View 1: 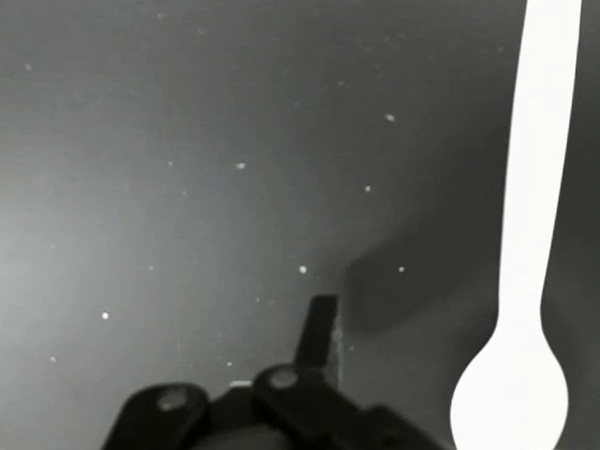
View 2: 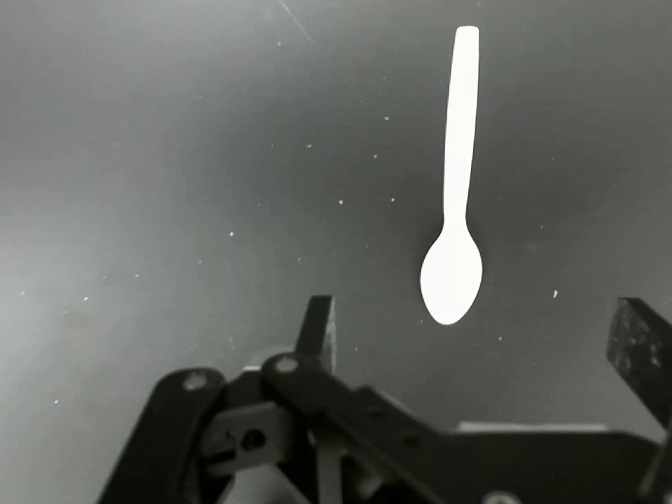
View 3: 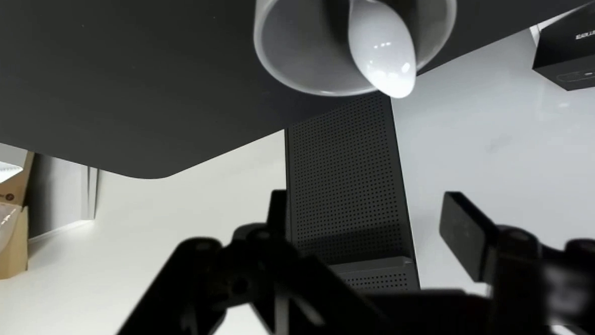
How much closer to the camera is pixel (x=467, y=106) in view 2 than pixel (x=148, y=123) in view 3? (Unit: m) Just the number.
0.235
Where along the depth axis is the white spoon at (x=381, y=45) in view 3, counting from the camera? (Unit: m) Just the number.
0.159
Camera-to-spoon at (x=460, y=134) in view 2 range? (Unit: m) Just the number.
0.244
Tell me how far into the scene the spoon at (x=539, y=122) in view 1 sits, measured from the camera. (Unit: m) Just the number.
0.144
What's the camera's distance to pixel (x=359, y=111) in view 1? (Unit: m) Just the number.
0.151
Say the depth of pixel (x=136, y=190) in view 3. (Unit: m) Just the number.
1.455
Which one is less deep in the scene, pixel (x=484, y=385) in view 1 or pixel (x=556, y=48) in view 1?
pixel (x=556, y=48) in view 1
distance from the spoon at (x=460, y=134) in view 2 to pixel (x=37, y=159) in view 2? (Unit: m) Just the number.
0.198
